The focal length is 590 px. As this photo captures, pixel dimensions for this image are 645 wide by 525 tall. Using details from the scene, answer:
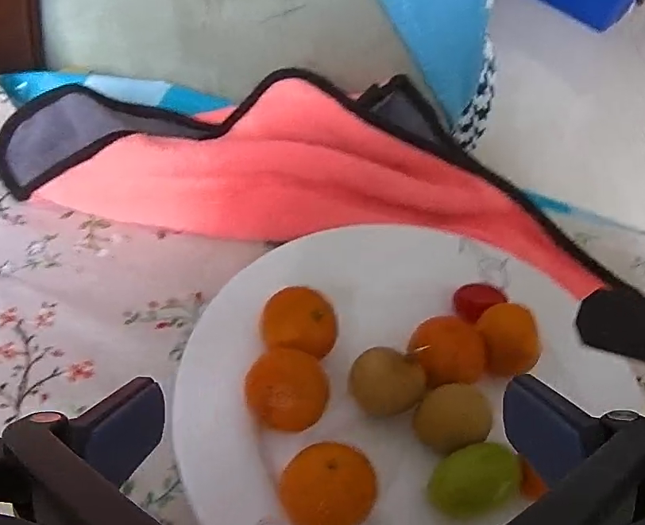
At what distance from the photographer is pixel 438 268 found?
29.3 centimetres

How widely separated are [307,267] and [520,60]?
1195 millimetres

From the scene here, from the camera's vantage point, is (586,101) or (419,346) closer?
(419,346)

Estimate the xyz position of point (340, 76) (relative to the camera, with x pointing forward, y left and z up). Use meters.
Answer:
(0.362, -0.011, 0.117)

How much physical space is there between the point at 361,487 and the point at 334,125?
0.615 feet

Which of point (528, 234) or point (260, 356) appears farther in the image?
point (528, 234)

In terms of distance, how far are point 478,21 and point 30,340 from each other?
297 millimetres

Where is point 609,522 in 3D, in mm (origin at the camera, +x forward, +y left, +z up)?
(70, -40, -37)

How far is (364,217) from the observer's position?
30.5 centimetres

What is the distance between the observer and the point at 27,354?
23.1 centimetres

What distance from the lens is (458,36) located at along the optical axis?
0.33 meters

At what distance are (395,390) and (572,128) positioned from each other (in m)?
1.05

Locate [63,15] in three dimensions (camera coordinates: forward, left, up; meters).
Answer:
(0.387, 0.195, 0.183)

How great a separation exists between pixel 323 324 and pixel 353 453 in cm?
5.8

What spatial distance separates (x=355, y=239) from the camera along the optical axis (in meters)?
0.29

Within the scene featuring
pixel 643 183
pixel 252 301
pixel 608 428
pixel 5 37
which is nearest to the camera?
pixel 608 428

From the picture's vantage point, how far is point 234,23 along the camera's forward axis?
35.9 centimetres

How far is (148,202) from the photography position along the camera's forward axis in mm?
286

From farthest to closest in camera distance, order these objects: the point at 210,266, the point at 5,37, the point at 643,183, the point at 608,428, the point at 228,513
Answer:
1. the point at 643,183
2. the point at 5,37
3. the point at 210,266
4. the point at 228,513
5. the point at 608,428

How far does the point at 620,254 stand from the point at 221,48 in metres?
0.29

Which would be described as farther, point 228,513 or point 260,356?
point 260,356

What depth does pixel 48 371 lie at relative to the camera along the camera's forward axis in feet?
0.75

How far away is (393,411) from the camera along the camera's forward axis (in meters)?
0.23
